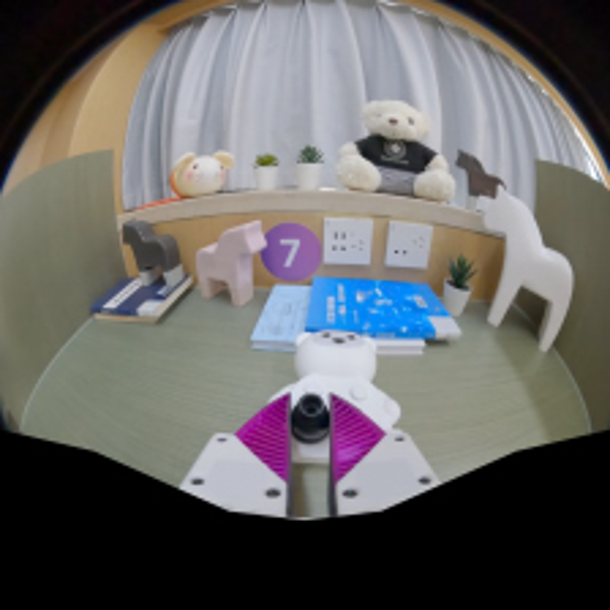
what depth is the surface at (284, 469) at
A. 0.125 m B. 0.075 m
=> B
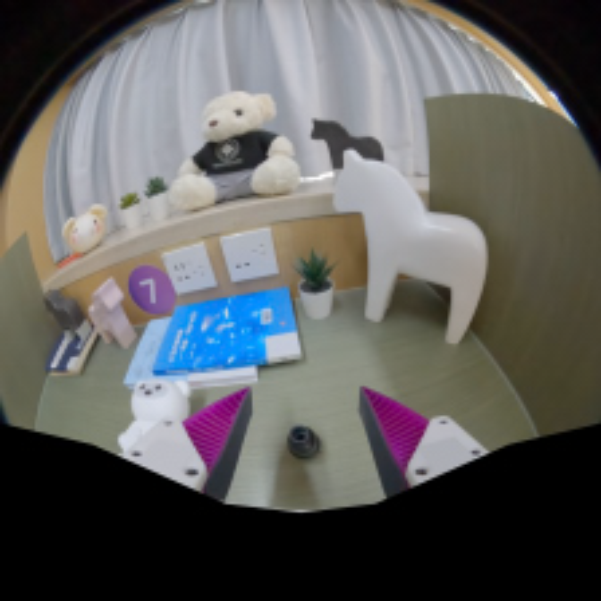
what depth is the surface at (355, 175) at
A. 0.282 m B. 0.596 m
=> A
